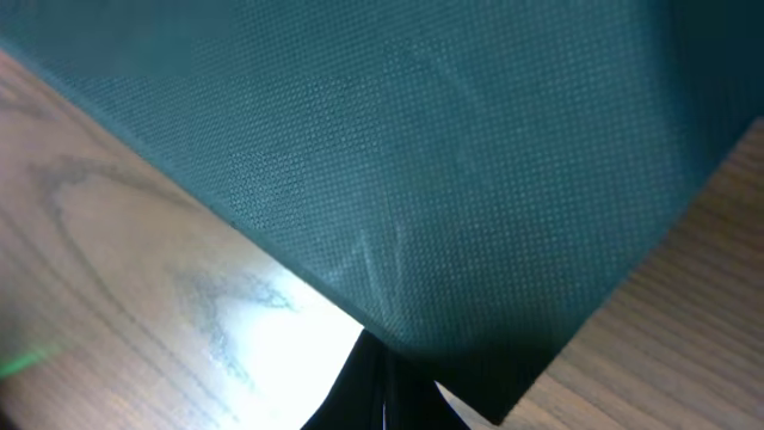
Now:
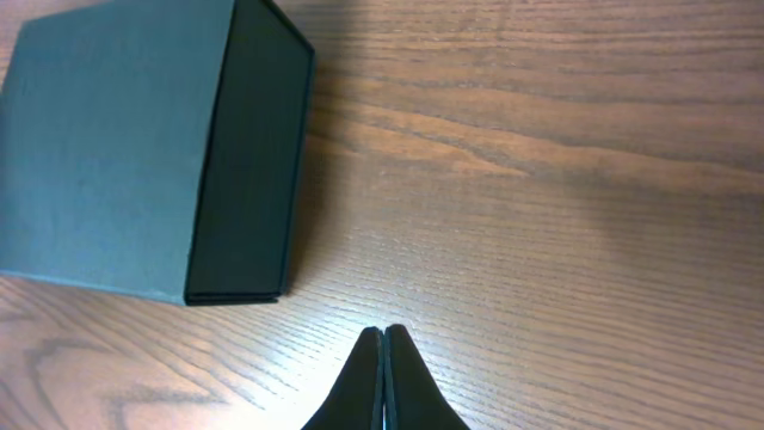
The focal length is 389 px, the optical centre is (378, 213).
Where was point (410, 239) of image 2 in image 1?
out of view
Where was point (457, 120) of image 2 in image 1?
out of view
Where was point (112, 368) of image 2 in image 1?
[196, 235]
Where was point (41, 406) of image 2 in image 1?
[69, 257]
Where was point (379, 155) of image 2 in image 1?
out of view
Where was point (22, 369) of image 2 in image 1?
[29, 193]
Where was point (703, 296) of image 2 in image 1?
out of view
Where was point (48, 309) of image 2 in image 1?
[67, 107]
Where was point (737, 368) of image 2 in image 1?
out of view
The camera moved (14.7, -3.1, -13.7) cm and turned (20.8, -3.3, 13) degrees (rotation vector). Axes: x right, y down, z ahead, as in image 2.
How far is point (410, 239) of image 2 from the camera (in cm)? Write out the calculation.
In image 1: out of view, so can't triangulate
Estimated depth ≈ 23.6 cm
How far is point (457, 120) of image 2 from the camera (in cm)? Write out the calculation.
In image 1: out of view, so can't triangulate
Estimated depth ≈ 23.8 cm
